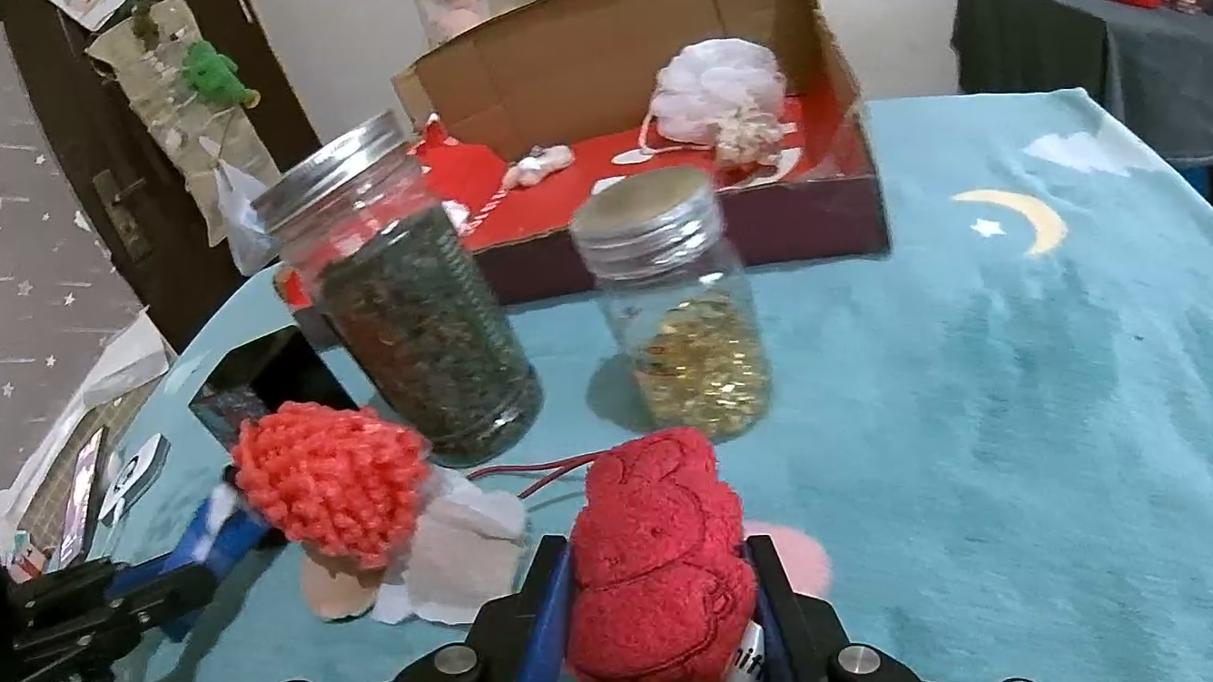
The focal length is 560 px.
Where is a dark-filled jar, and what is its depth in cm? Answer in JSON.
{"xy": [371, 242], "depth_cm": 15.0}
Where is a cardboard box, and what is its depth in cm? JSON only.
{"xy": [563, 70], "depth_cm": 41.3}
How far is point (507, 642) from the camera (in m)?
0.083
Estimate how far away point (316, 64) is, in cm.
123.8
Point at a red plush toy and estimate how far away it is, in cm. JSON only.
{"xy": [664, 578], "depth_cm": 10.0}
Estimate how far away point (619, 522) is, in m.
0.113
